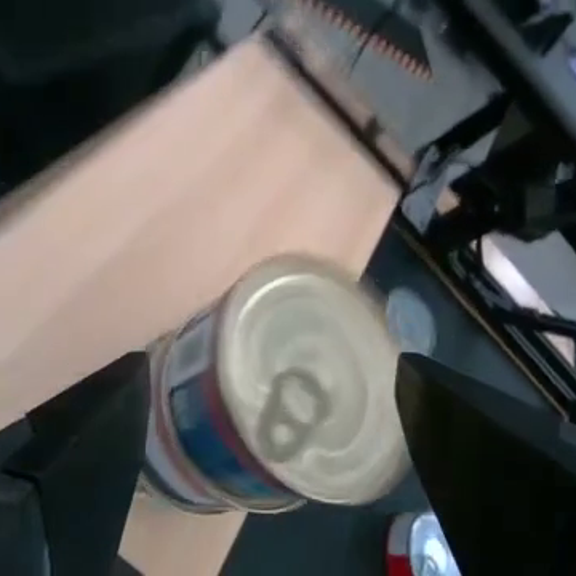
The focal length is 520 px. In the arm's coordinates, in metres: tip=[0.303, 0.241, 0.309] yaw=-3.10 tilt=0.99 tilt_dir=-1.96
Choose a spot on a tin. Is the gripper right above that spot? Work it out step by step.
Tin: at (277, 378)
Spot straight below the gripper: (52, 491)
Gap right in the image ≈ 0.033 m
Gap up in the image ≈ 0.021 m
Image right, in the arm's axes = (cos(yaw), sin(yaw)) = (cos(-3.10), sin(-3.10)) = (-0.999, -0.042)
Image up, in the arm's axes = (-sin(yaw), cos(yaw)) = (0.042, -0.999)
Move = gap right · image right + gap up · image up = 0.033 · (-0.999, -0.042) + 0.021 · (0.042, -0.999) = (-0.032, -0.022) m
Target = tip + move = (0.303, 0.241) + (-0.032, -0.022) = (0.271, 0.219) m
Distance to move = √((-0.032)² + (-0.022)²) = 0.039 m
Lined up (within 0.02 m)? 0.039 ≥ 0.02, so no
